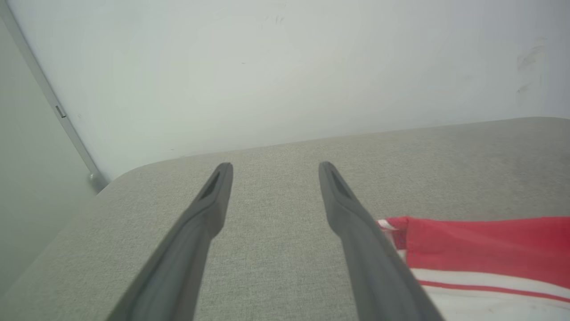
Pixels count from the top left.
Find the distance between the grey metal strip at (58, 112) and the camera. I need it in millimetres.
600 mm

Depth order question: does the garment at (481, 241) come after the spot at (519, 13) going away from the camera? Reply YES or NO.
NO

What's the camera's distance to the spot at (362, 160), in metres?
0.380 m

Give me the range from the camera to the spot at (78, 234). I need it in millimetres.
306 mm

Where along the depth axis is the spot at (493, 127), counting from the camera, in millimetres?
454 mm

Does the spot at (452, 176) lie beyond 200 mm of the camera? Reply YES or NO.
YES

